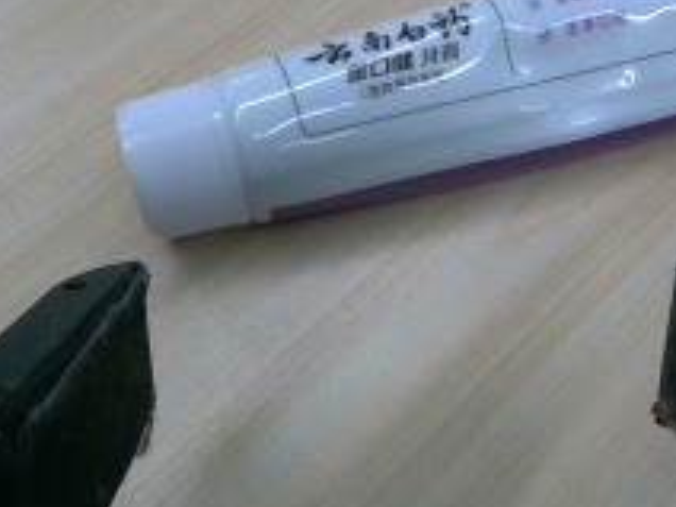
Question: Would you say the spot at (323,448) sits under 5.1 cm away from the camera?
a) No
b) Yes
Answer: a

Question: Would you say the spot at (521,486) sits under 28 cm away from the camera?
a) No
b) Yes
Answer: b

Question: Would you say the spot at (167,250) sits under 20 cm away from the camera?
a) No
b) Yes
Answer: b

